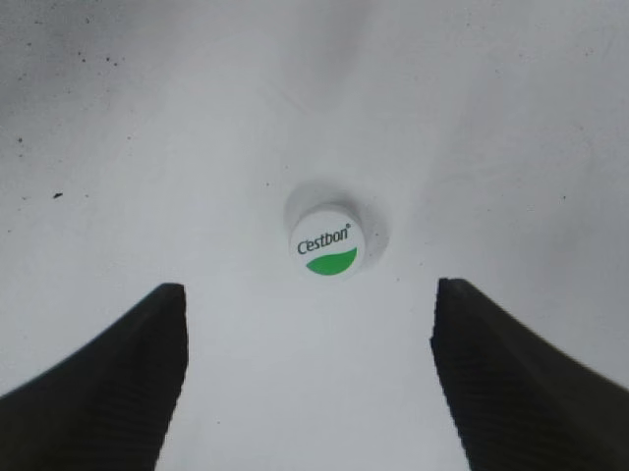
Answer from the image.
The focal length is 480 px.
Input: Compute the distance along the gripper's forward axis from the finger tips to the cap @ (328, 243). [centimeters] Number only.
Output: 5.8
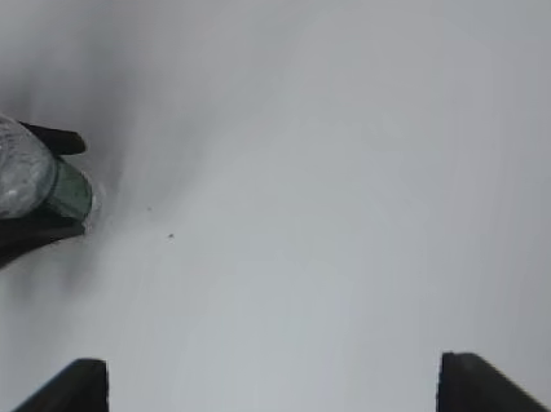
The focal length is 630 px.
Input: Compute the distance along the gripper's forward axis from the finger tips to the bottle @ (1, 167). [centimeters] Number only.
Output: 25.6
